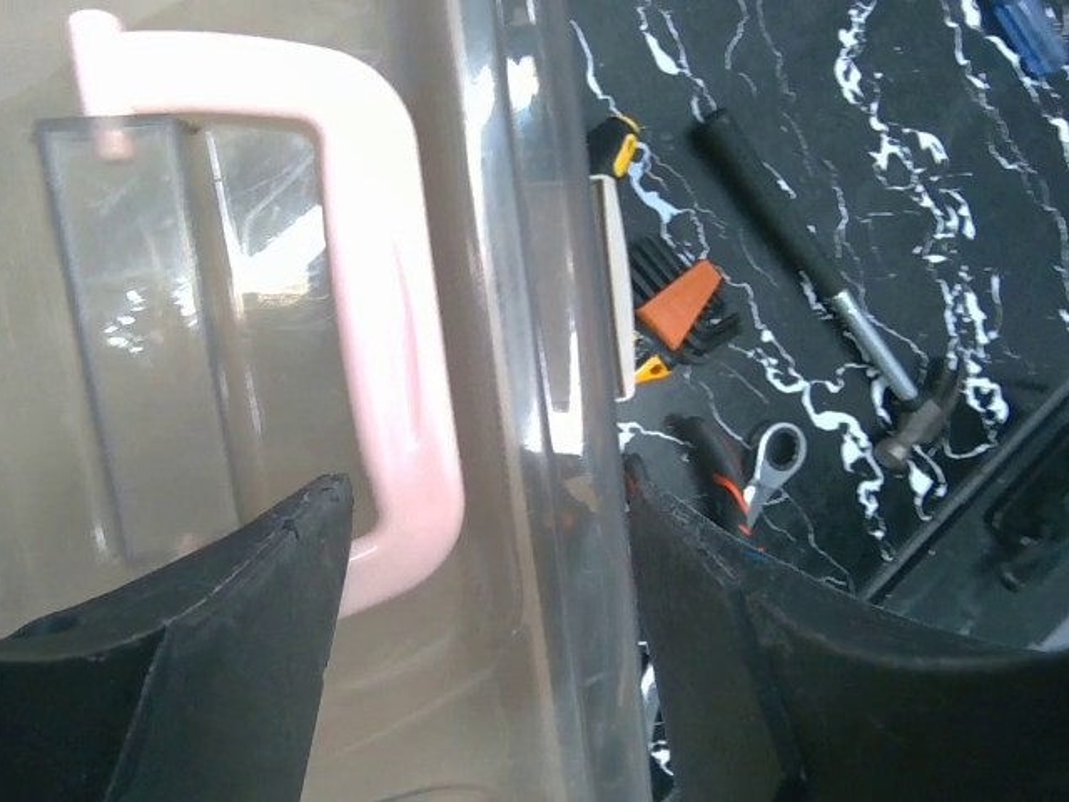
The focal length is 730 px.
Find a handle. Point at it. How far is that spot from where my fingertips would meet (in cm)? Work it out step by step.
Where the fingertips would meet: pixel (486, 494), depth: about 14.9 cm
Handle: pixel (720, 137), depth: about 39.0 cm
Ahead = object depth - fingertip depth = 39.0 - 14.9 = 24.1 cm
Right of the fingertips: about 12.3 cm
Down from the fingertips: about -16.4 cm
Distance = sqrt(ahead^2 + right^2 + down^2) = sqrt(24.1^2 + 12.3^2 + (-16.4)^2) = 31.6 cm
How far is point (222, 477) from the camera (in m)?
0.14
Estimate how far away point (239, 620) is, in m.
0.09
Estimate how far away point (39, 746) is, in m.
0.05
